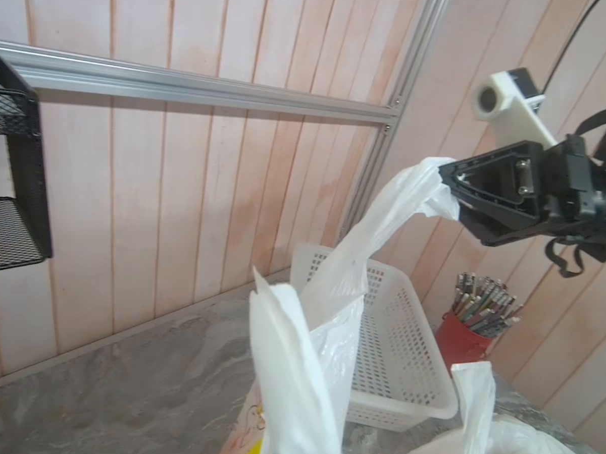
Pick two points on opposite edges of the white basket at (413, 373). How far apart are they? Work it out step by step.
True size: about 23.3 cm
Opposite edges: (399, 431), (418, 299)
Apparent size = sqrt((418 - 399)^2 + (431 - 299)^2) = 133 px
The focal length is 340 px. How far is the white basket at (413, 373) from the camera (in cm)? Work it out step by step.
Depth = focal length * true size / apparent size = 340 * 23.3 / 133 = 59.6 cm
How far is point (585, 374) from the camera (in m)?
0.679
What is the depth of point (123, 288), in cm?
54.0
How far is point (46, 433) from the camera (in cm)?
40.4
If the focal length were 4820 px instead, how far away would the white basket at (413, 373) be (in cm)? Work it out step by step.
Depth = focal length * true size / apparent size = 4820 * 23.3 / 133 = 844.4 cm
